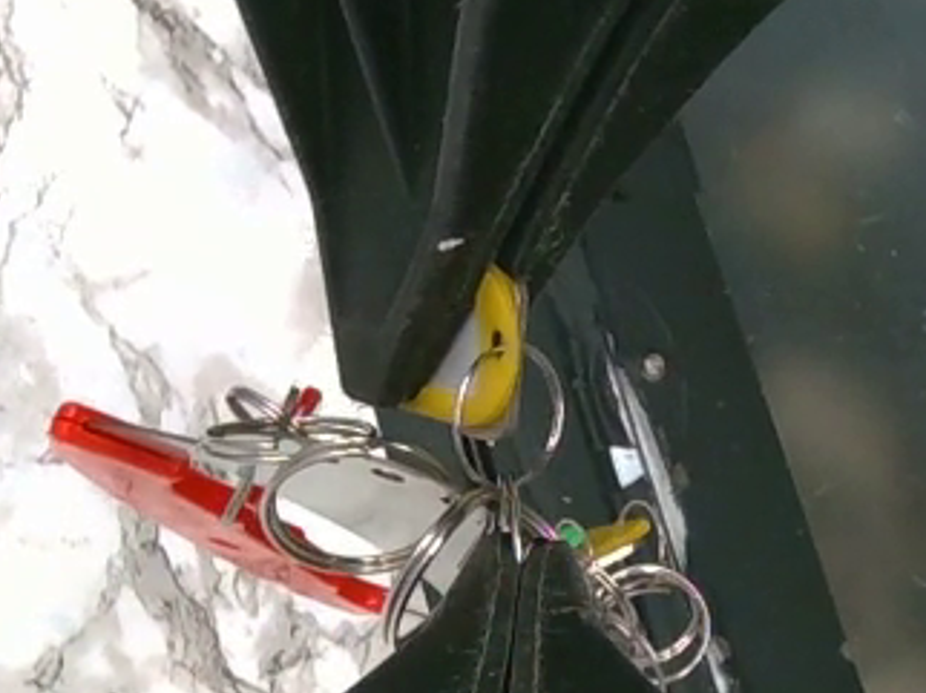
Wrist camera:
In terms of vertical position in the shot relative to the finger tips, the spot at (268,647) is further down.
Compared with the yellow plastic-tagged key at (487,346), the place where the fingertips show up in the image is lower.
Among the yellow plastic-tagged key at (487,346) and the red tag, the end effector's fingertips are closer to the yellow plastic-tagged key.
